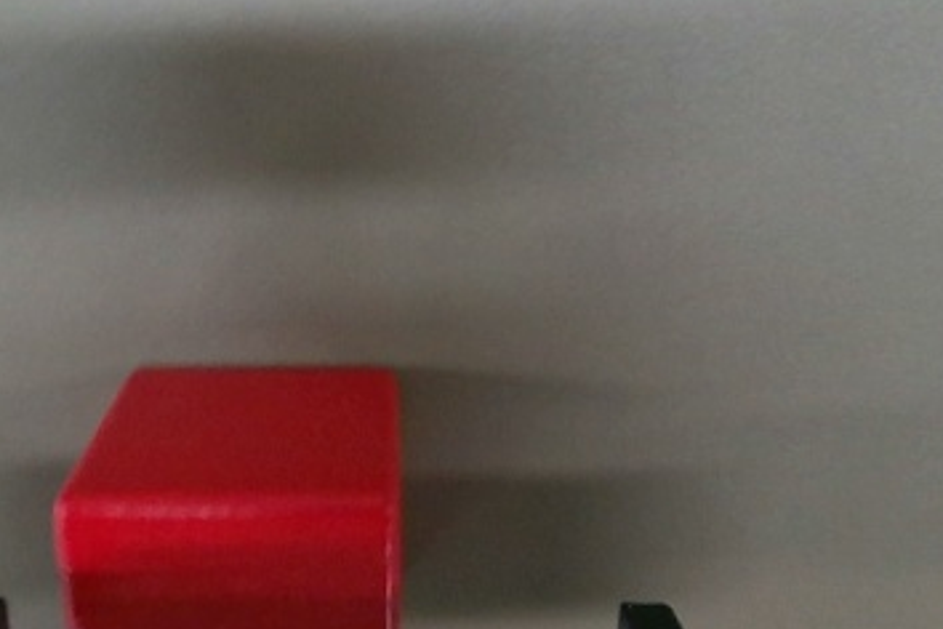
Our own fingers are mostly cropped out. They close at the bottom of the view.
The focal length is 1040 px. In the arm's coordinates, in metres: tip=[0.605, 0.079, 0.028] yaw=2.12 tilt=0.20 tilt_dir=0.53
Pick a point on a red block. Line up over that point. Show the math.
Red block: at (227, 537)
Where the gripper would land: (316, 625)
Error right in the image ~ -0.009 m
Error up in the image ~ 0.029 m
Image right, in the arm's axes = (cos(yaw), sin(yaw)) = (cos(2.12), sin(2.12)) = (-0.522, 0.853)
Image up, in the arm's axes = (-sin(yaw), cos(yaw)) = (-0.853, -0.522)
Move = error right * image right + error up * image up = -0.009 * (-0.522, 0.853) + 0.029 * (-0.853, -0.522) = (-0.020, -0.023) m
Target = tip + move = (0.605, 0.079) + (-0.020, -0.023) = (0.585, 0.056) m
Length of the move = sqrt((-0.020)**2 + (-0.023)**2) = 0.030 m
Lined up already (within 0.02 m)? 0.030 >= 0.02, so no
